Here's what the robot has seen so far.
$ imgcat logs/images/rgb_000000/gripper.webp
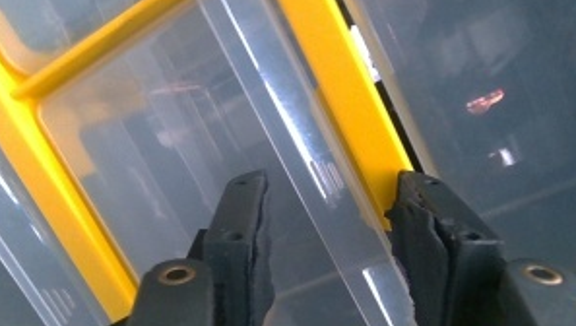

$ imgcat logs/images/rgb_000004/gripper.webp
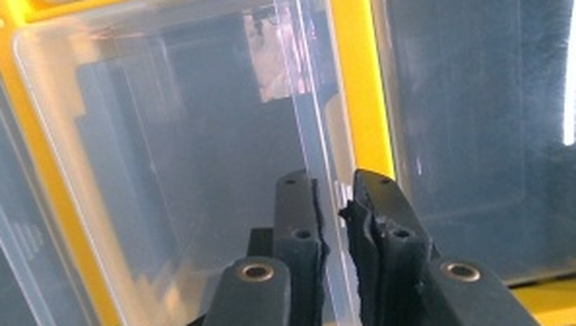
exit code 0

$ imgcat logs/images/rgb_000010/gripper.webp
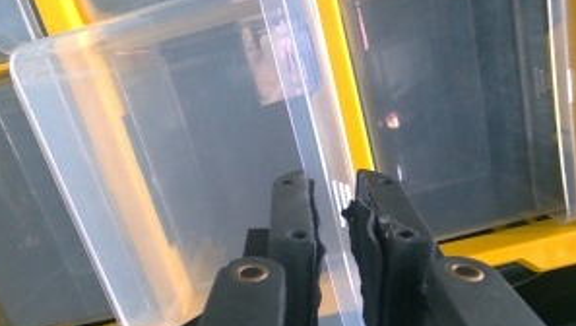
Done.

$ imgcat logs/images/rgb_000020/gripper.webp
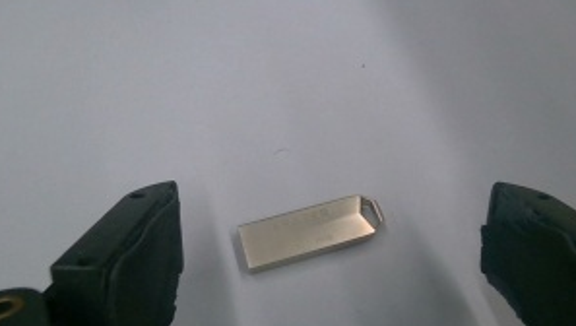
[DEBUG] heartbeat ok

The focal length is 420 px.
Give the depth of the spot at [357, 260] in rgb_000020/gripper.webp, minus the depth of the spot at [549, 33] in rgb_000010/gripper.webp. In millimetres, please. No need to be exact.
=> -43 mm.
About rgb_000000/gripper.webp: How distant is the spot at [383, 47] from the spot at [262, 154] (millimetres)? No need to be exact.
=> 42 mm.
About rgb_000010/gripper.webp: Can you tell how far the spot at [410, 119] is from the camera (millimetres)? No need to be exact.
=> 170 mm.
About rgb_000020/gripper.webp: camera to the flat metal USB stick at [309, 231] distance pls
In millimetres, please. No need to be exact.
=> 114 mm.
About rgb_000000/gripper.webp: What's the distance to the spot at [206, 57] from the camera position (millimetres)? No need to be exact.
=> 111 mm.
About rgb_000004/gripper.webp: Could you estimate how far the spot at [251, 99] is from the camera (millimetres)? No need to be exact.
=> 114 mm.
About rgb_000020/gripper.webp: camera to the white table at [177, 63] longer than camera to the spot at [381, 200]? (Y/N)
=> Y.
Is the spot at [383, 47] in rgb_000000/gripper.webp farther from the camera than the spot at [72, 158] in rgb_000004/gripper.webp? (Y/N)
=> N.
